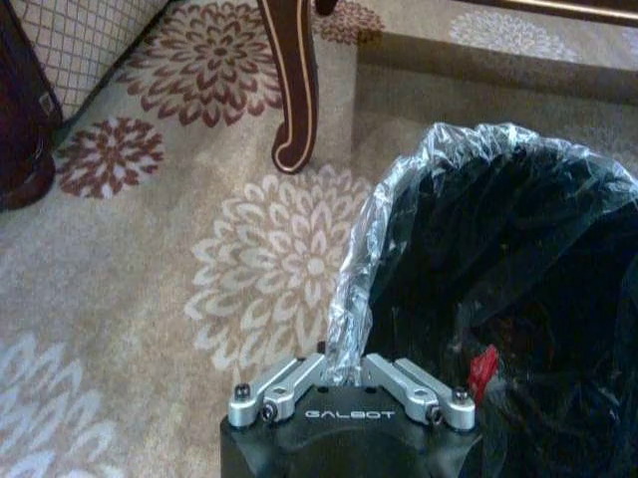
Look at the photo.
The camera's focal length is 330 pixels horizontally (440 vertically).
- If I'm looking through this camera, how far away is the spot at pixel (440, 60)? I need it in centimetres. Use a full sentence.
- From the lens, the spot at pixel (440, 60) is about 104.2 centimetres away.
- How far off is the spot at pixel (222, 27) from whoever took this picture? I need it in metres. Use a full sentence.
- Looking through the camera, the spot at pixel (222, 27) is about 1.034 metres away.
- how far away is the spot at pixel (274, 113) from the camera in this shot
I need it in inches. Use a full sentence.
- The distance between the lens and the spot at pixel (274, 113) is 32.2 inches.
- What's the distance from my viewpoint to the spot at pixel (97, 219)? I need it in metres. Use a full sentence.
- Along the camera's viewing axis, the spot at pixel (97, 219) is 0.603 metres out.
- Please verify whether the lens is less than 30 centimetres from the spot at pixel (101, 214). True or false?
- False.
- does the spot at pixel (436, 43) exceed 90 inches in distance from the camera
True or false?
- False.
